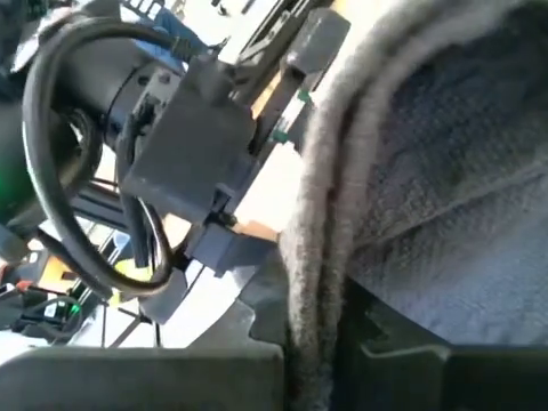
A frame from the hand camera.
Of the spot at pixel (339, 32) and the spot at pixel (340, 101), the camera is farther from the spot at pixel (339, 32).
Out of the spot at pixel (195, 248) and the spot at pixel (488, 279), closest to the camera is the spot at pixel (488, 279).
The depth of the spot at pixel (5, 34) is 15.8 centimeters.
From the lens, the spot at pixel (484, 315) is about 16.1 centimeters away.
The spot at pixel (1, 188) sits 15.4 centimeters from the camera.
